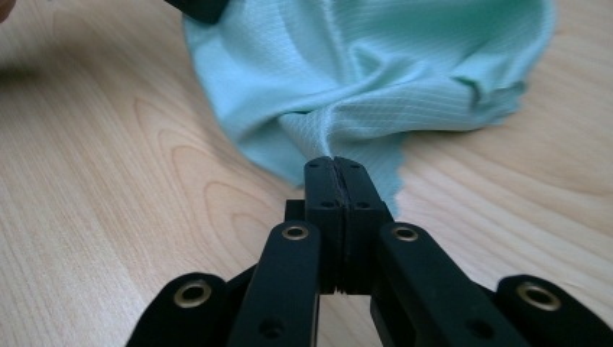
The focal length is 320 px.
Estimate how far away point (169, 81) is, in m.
0.18
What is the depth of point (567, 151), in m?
0.15
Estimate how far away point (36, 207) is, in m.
0.14
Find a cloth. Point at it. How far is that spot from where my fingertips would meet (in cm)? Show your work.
Where the fingertips would meet: pixel (330, 191), depth: about 11.2 cm
Cloth: pixel (330, 75), depth: about 14.7 cm
Ahead = object depth - fingertip depth = 14.7 - 11.2 = 3.5 cm
Right of the fingertips: about 0.3 cm
Down from the fingertips: about -5.2 cm
Total distance = sqrt(ahead^2 + right^2 + down^2) = sqrt(3.5^2 + 0.3^2 + (-5.2)^2) = 6.3 cm
